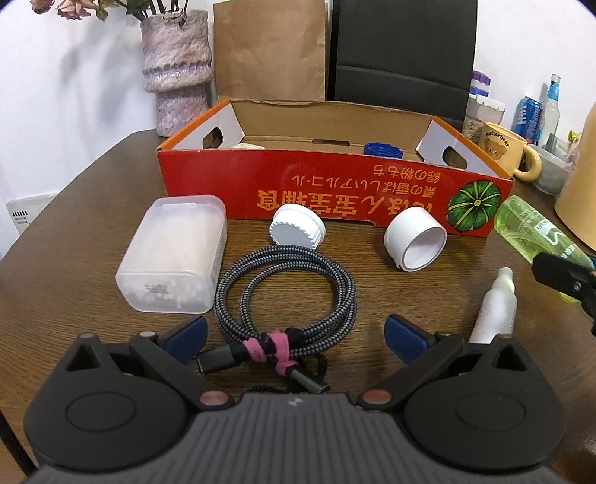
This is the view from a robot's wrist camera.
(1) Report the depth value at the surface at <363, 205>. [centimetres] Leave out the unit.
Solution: 22.9
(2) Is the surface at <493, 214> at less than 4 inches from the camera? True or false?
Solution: false
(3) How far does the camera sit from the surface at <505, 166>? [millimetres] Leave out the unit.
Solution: 384
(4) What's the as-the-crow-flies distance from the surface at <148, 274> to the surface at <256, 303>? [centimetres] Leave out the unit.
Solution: 7.2
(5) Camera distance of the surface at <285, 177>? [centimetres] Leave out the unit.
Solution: 21.5
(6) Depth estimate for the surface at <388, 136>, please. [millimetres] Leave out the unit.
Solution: 396
